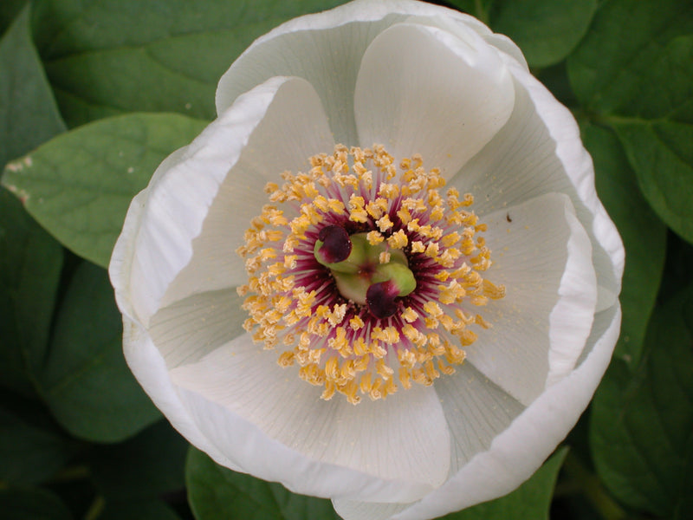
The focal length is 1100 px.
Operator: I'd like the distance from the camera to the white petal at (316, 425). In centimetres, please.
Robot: 17.4 cm
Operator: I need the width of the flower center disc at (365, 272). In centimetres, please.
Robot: 4.0 cm
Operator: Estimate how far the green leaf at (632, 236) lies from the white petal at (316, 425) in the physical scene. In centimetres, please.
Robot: 6.1 cm
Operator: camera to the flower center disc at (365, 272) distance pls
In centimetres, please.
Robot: 18.0 cm
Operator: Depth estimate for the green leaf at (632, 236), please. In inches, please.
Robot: 7.2 in
